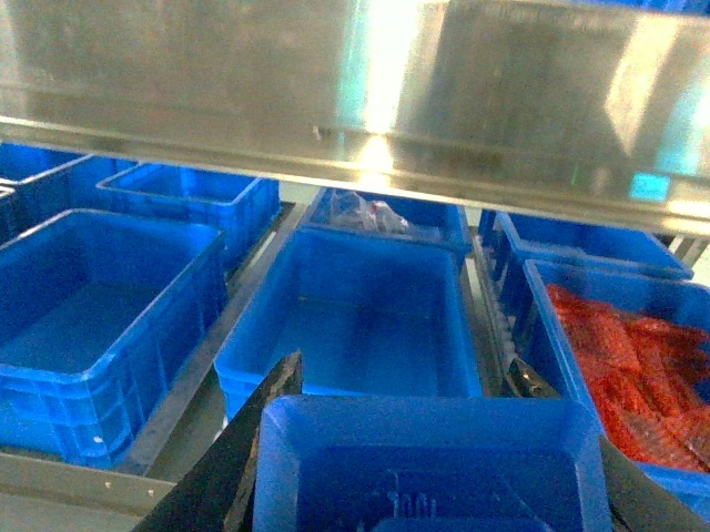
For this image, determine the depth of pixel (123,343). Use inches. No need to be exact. Around 22 inches.
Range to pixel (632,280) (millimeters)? The depth is 865 millimeters.
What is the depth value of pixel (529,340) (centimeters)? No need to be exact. I'd say 81 centimeters.
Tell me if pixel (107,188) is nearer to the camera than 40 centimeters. No
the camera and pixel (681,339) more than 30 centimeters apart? Yes
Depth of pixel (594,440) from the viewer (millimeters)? 64 millimeters, roughly.
